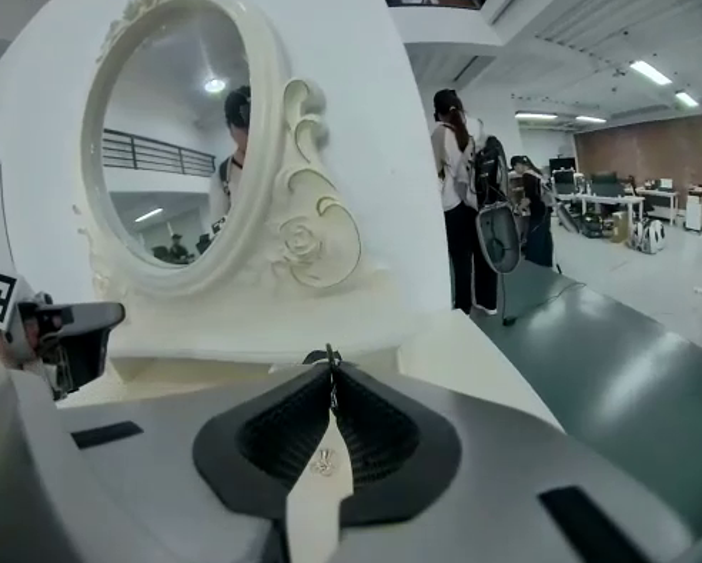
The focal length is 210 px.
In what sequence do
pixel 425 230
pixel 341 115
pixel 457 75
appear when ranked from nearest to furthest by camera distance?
pixel 341 115 → pixel 425 230 → pixel 457 75

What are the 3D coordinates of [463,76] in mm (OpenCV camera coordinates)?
(1546, -2644, 1904)

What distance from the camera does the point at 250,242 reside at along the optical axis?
0.985ft

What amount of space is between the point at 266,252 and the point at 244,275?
58mm

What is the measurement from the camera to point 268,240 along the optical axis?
1.002 feet

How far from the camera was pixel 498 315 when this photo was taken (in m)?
1.50

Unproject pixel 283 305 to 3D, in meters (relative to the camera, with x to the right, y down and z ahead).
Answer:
(-0.110, 0.040, 0.342)

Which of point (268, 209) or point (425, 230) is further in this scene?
point (425, 230)

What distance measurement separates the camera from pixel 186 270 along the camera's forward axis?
0.31 metres

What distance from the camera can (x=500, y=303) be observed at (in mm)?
1601

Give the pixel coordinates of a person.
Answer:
(460, 206)

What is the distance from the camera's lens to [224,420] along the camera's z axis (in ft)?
0.18

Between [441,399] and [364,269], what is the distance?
0.834ft

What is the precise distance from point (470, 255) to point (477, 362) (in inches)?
56.75

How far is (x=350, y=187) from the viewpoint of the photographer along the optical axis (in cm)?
31.0

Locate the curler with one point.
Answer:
[331, 357]

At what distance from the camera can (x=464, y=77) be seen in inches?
74.96

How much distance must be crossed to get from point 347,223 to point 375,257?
0.07 meters

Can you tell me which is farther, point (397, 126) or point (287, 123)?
point (397, 126)
